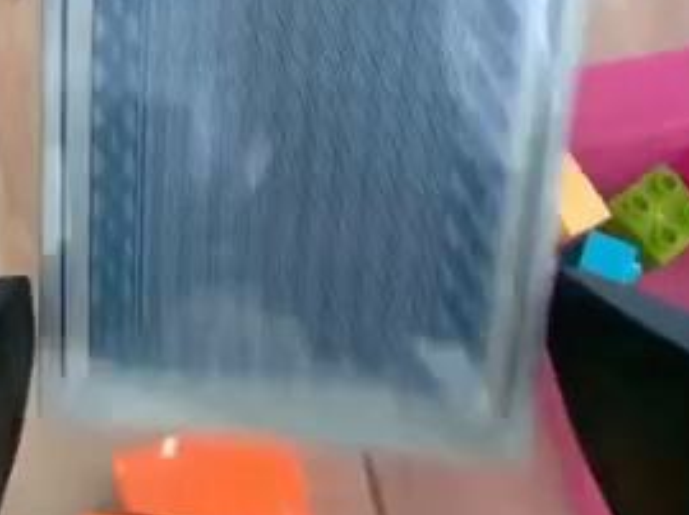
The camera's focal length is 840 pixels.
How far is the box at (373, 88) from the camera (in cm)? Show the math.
True size ≈ 6.3 cm
Endpoints: (44, 85), (572, 90)
Apparent size = √((572 − 44)² + (90 − 85)²) = 528 px
Depth = focal length × true size ÷ apparent size = 840 × 6.3 ÷ 528 = 10.0 cm
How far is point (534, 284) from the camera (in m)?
0.101
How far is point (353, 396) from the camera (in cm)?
10.6
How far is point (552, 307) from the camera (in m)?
0.113
